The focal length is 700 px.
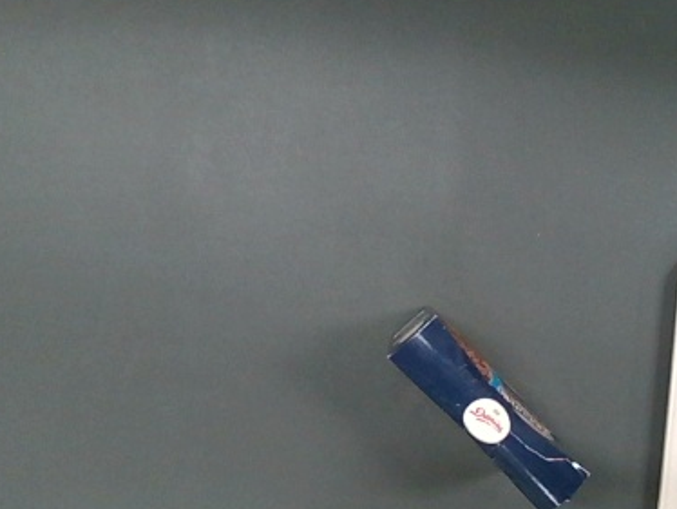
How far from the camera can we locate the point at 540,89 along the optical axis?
49.6 centimetres

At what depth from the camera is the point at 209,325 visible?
1.723ft

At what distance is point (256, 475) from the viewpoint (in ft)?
1.751

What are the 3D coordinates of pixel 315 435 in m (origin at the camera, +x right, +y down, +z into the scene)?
(-0.017, 0.138, 0.527)

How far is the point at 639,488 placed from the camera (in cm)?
51.0

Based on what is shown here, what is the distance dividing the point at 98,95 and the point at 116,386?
0.699 ft

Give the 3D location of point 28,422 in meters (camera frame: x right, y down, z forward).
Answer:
(-0.236, 0.129, 0.542)

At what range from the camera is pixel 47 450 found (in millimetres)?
543

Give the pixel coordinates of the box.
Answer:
(487, 430)

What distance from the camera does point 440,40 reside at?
1.639ft

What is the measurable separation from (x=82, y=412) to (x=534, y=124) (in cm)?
39.8

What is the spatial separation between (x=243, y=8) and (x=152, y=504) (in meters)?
0.375

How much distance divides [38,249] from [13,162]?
0.211 ft

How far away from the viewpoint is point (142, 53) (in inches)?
20.32

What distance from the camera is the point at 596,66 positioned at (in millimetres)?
491
